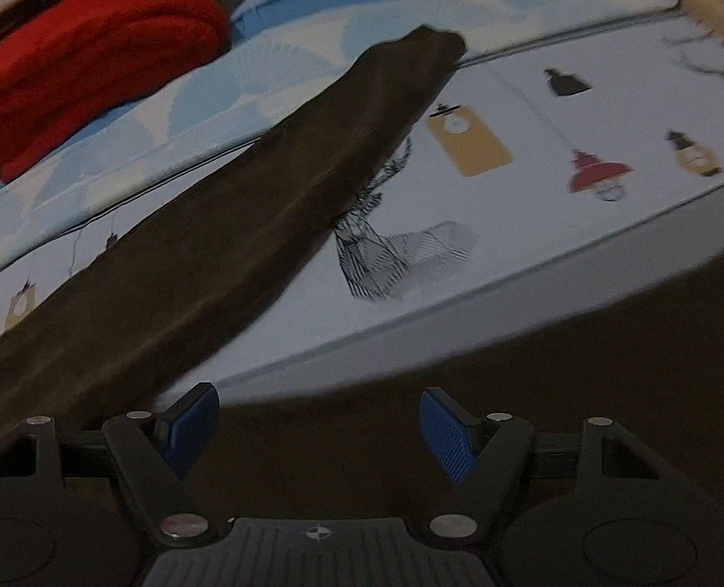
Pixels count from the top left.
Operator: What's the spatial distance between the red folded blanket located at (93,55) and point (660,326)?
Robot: 88.2 centimeters
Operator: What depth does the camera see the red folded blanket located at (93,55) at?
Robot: 61.5 centimeters
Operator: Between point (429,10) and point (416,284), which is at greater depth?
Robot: Point (429,10)
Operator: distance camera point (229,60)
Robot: 69.0 centimeters
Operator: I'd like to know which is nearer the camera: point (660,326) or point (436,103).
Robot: Point (660,326)
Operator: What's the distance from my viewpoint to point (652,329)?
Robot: 30.8 centimeters
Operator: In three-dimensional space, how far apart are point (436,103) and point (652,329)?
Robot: 36.1 centimeters
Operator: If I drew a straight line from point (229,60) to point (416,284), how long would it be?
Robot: 56.3 centimeters
